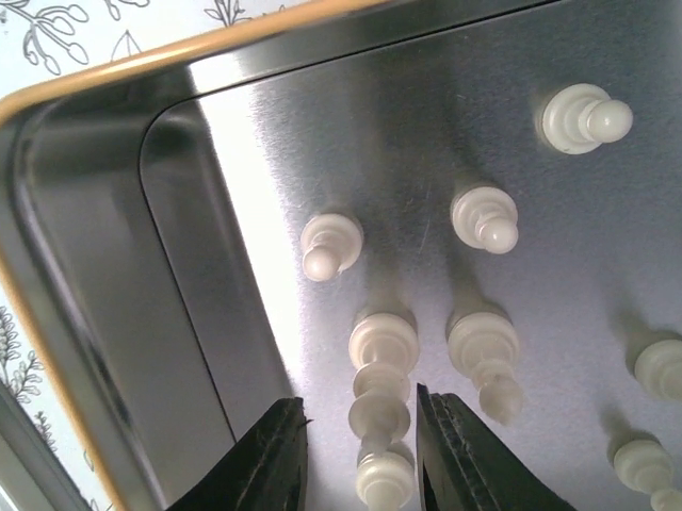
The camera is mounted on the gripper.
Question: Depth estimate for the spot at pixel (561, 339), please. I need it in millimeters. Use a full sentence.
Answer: The camera sees the spot at pixel (561, 339) at a depth of 126 millimeters.

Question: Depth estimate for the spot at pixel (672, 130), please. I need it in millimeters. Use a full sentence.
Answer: The camera sees the spot at pixel (672, 130) at a depth of 106 millimeters.

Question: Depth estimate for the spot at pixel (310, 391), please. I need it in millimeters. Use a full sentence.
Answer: The camera sees the spot at pixel (310, 391) at a depth of 141 millimeters.

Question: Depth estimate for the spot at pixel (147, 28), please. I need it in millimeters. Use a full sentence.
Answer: The camera sees the spot at pixel (147, 28) at a depth of 121 millimeters.

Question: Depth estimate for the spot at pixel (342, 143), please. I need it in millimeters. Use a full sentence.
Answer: The camera sees the spot at pixel (342, 143) at a depth of 118 millimeters.

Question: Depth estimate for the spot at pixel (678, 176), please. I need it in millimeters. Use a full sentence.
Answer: The camera sees the spot at pixel (678, 176) at a depth of 109 millimeters.

